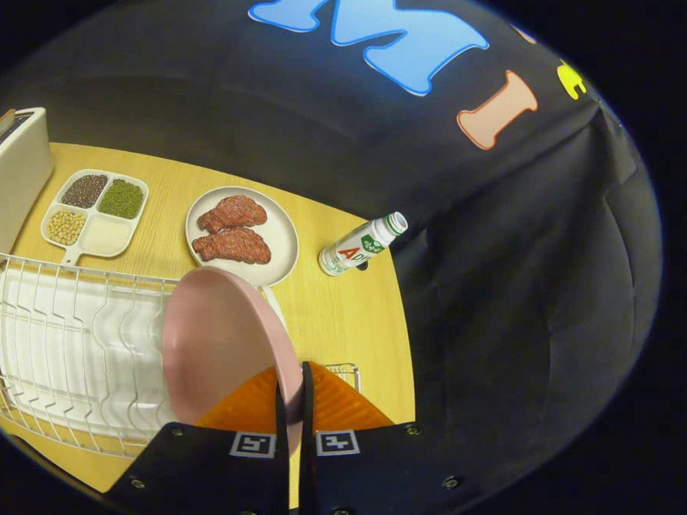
The tilted white bottle located at column 361, row 245 lies at roughly 43.0 cm from the camera.
Of the yellow wooden table located at column 335, row 318 and pixel column 117, row 217, the camera is closer to pixel column 117, row 217.
The image puts pixel column 239, row 137 at a depth of 39.9 cm.
The distance between the lens and pixel column 120, row 192 is 27.2 cm.
In the comparison between pixel column 287, row 320 and pixel column 298, row 405, the closer to the camera is pixel column 298, row 405.
Given pixel column 371, row 239 and pixel column 499, row 335, the farther one from the lens is pixel column 499, row 335.
Between pixel column 287, row 320 and the yellow wooden table located at column 335, row 318, the distance is 10.8 cm.
